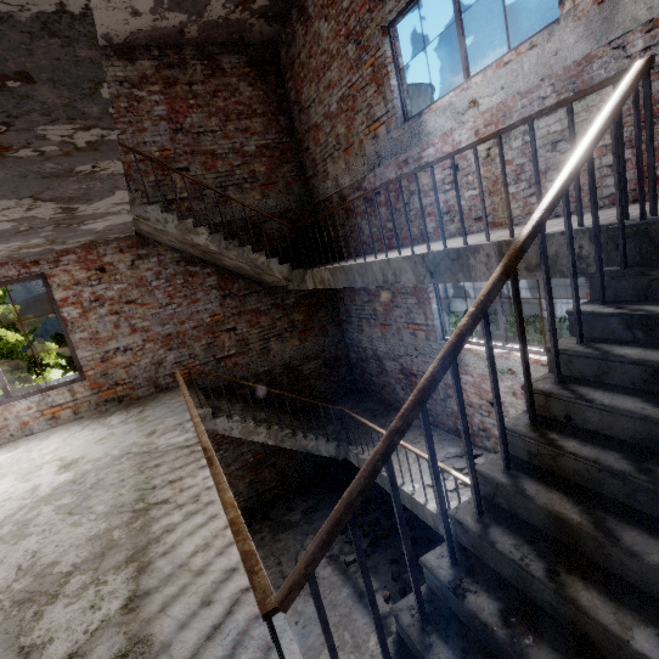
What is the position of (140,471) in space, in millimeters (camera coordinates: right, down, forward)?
(-2324, 1747, 4767)

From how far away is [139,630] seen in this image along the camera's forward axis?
247 centimetres

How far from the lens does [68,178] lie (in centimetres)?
355

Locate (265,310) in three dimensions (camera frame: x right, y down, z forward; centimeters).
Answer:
(-150, -43, 918)

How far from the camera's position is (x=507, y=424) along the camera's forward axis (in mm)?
1921

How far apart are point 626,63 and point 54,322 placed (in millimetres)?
87325

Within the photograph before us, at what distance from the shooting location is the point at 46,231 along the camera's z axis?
5483 millimetres

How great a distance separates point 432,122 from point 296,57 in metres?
4.43

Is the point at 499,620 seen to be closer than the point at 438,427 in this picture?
Yes

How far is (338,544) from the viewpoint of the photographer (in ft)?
25.0

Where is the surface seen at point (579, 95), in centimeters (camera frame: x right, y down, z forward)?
(150, -140, 235)

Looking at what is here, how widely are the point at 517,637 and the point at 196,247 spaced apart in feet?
23.2

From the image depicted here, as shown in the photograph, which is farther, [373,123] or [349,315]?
[349,315]

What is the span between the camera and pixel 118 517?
12.6 feet

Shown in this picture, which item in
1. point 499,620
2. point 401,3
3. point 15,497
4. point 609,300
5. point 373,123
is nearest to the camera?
point 499,620

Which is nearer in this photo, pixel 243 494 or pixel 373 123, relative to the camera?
pixel 373 123

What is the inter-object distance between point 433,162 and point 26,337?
2542cm

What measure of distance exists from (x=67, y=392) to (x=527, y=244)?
858 cm

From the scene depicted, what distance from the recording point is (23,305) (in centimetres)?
7045

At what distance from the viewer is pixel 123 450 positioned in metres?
5.57

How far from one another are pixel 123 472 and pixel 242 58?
335 inches

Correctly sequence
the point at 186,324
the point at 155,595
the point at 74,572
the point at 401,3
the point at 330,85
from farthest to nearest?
the point at 186,324 → the point at 330,85 → the point at 401,3 → the point at 74,572 → the point at 155,595

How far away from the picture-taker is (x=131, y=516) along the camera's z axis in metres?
3.82
